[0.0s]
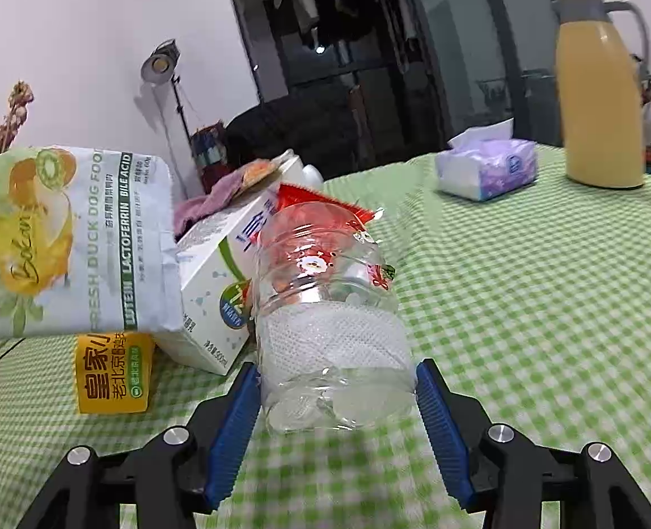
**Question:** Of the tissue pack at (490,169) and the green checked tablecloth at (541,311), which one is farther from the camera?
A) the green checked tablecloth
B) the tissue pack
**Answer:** B

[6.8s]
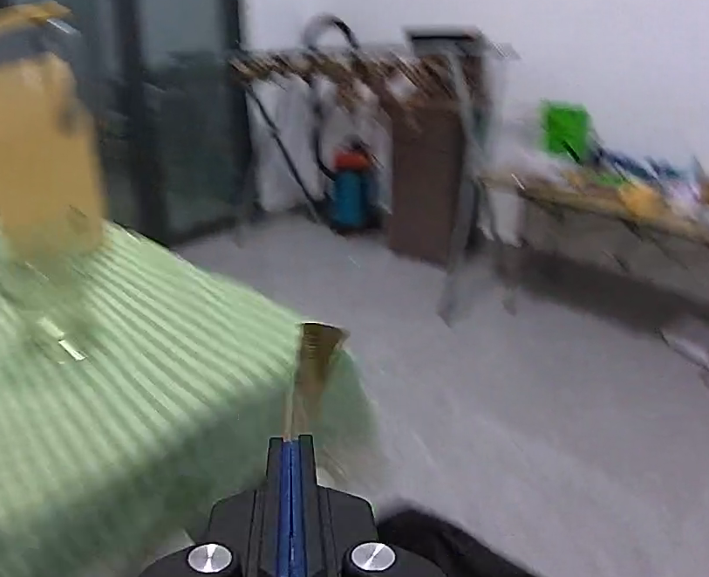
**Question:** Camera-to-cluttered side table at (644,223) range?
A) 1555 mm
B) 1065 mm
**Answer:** A

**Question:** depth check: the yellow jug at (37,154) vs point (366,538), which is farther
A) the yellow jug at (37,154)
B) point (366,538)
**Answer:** A

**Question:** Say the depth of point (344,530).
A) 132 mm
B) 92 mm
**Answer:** B

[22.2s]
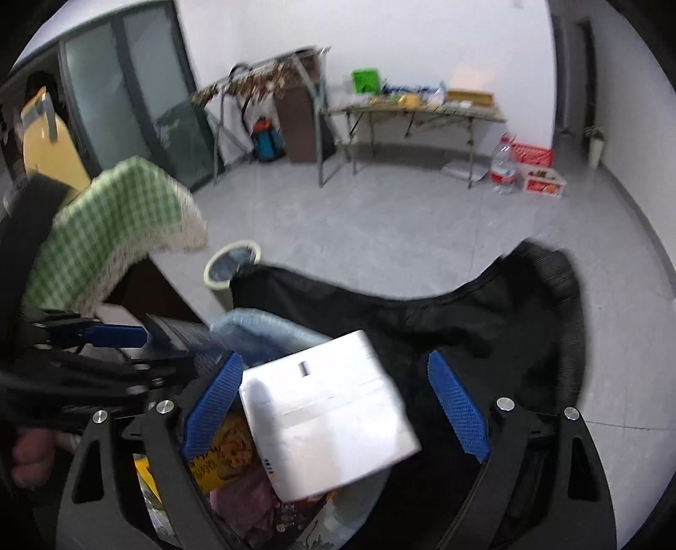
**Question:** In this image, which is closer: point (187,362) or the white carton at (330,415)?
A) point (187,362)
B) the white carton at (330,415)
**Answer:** B

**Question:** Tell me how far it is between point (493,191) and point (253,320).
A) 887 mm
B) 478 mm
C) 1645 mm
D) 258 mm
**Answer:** C

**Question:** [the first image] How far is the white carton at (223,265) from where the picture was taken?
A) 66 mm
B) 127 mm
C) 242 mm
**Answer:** C

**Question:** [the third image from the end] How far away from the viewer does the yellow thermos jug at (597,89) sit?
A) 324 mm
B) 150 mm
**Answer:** A

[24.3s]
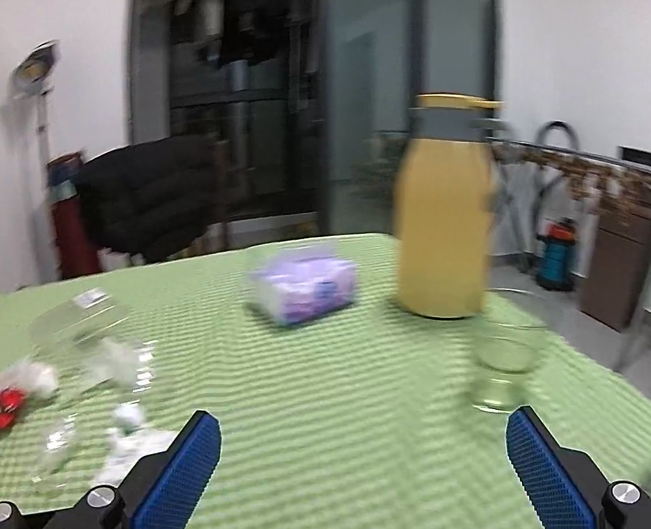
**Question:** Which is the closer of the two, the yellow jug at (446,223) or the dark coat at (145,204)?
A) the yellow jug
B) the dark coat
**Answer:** A

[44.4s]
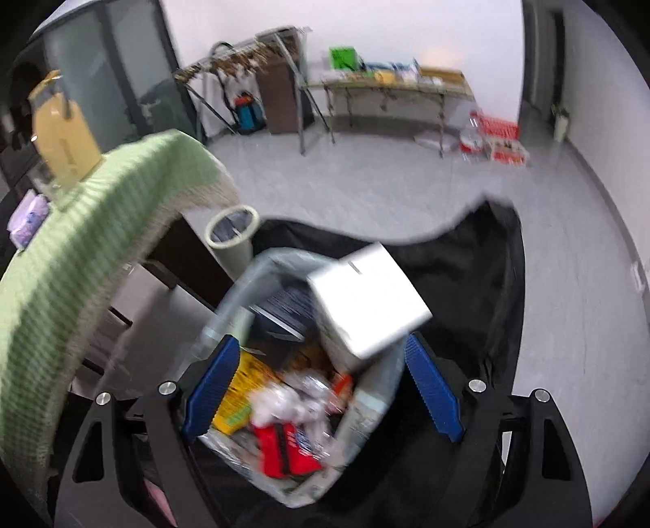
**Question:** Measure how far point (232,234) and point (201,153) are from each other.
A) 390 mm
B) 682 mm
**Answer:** B

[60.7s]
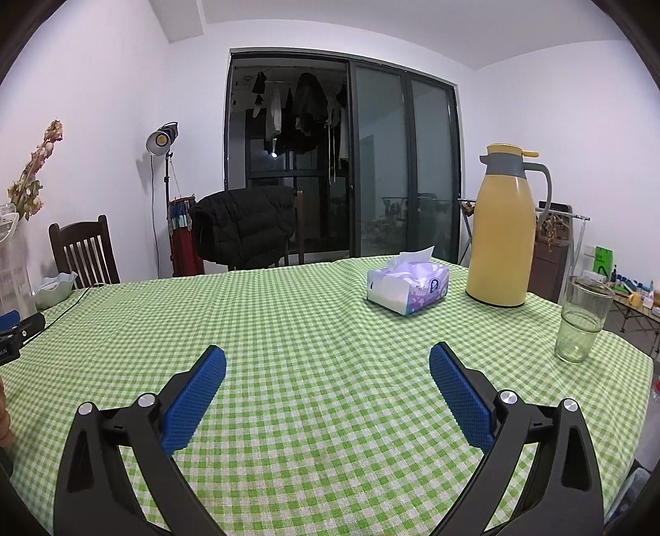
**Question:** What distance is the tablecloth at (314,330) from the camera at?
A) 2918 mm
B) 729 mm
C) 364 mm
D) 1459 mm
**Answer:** C

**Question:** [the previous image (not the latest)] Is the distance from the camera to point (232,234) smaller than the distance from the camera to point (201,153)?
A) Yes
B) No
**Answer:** B

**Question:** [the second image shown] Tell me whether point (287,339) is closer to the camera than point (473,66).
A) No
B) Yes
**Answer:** B

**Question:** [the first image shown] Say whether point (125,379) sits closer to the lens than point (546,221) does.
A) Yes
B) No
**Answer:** A

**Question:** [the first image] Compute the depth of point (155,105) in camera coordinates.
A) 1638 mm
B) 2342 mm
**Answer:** A

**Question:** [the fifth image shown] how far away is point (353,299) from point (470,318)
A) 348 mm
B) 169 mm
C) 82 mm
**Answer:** B

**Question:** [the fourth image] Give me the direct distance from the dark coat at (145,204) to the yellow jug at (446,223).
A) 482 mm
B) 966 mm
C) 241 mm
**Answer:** B

